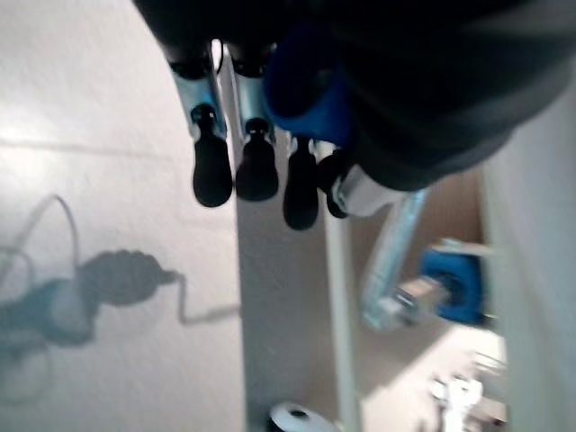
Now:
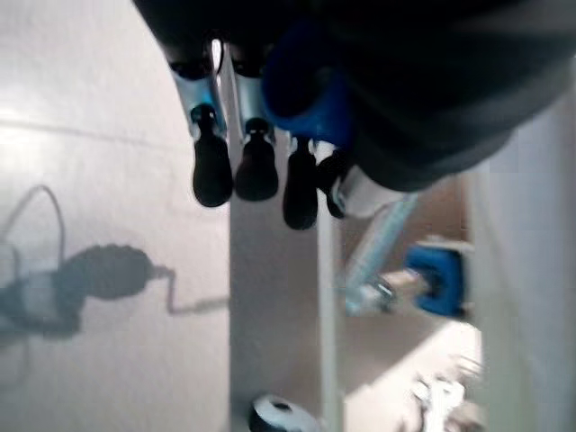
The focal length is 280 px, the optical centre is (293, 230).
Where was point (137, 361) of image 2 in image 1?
[152, 372]
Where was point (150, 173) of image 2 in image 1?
[158, 183]
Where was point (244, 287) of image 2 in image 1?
[255, 293]
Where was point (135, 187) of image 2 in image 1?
[144, 199]
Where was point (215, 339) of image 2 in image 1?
[228, 347]
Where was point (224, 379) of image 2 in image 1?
[239, 386]
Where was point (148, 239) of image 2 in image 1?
[159, 250]
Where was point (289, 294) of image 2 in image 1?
[300, 299]
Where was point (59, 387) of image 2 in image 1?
[77, 401]
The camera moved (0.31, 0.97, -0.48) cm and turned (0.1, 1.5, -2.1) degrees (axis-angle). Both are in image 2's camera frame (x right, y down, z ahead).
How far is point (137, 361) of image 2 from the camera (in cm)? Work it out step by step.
Same point in image 1: (152, 372)
Lens distortion: small
Corrected for the turn = (152, 372) rotated by (-0.1, -1.5, 2.1) degrees = (137, 369)
Parallax in y = 369 - 361 = 8 px, too small to triangulate
Estimated depth: about 43.6 cm
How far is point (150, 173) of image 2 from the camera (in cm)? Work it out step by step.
Same point in image 1: (158, 183)
Lens distortion: small
Corrected for the turn = (158, 183) rotated by (-0.1, -1.5, 2.1) degrees = (151, 178)
Parallax in y = 178 - 173 = 5 px, too small to triangulate
Estimated depth: about 47.5 cm
